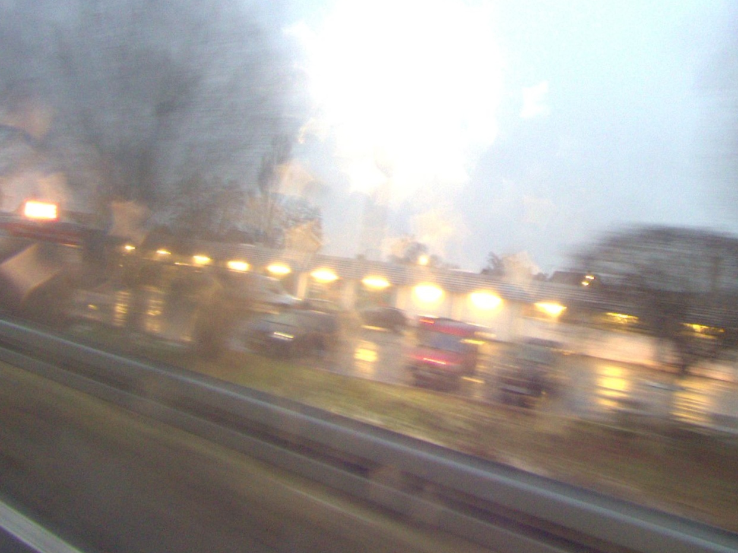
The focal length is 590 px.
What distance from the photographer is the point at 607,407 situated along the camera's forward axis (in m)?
16.6

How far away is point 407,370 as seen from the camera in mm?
16670

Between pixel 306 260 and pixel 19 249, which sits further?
pixel 306 260

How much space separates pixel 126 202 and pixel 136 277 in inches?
54.3

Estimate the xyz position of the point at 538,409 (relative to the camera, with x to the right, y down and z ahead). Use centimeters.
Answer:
(447, 339, 1493)

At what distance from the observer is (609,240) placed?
1360 centimetres

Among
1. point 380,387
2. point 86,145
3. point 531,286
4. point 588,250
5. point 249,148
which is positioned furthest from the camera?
point 531,286

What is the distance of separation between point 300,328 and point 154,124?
10838mm

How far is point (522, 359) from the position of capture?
1519 cm

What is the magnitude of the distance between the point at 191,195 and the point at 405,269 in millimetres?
37600

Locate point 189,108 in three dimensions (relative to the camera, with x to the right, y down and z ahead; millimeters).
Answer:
(-2558, -2334, 8941)

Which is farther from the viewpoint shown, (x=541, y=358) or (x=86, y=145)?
(x=541, y=358)

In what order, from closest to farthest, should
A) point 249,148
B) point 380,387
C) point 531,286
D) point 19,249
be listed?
point 249,148, point 380,387, point 19,249, point 531,286

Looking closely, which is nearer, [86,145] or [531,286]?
[86,145]

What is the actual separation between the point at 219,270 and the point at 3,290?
7.85 metres

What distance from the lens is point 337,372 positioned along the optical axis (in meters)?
17.3

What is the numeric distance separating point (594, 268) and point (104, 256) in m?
11.2

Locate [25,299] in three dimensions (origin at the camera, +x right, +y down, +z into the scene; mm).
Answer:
(-11418, 751, 21354)

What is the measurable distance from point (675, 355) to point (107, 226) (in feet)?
41.1

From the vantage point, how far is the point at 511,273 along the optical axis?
42.8 m

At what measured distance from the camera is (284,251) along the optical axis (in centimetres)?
5389

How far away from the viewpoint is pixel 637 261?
47.6ft

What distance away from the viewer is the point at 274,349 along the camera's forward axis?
18818mm
